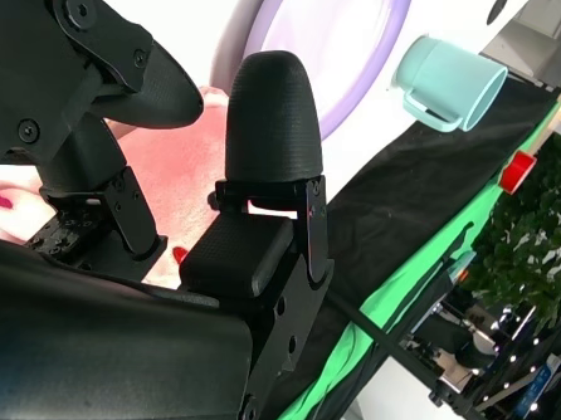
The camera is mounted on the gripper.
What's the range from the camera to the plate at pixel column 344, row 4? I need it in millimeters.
366 mm from the camera.

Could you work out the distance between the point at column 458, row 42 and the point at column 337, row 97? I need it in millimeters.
Estimated: 291 mm.

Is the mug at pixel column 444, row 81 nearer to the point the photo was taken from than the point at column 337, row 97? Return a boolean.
False

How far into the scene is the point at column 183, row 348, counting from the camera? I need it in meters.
Roughly 0.076 m.

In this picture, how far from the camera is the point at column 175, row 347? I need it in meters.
Around 0.074 m.

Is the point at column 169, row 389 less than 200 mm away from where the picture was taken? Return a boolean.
True

